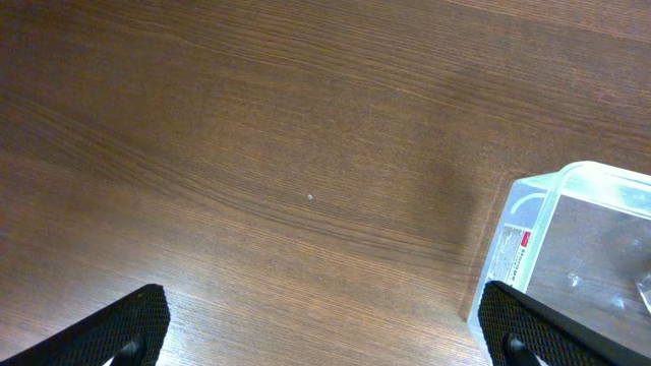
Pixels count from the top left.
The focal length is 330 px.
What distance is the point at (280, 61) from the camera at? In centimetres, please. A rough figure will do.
roughly 36 cm
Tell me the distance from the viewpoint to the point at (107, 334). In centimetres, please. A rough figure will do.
roughly 7 cm
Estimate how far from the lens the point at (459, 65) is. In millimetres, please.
roughly 340 mm
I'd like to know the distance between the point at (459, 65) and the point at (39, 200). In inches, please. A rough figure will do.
roughly 20 in
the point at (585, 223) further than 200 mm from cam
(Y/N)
Y
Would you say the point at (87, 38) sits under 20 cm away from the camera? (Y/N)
N
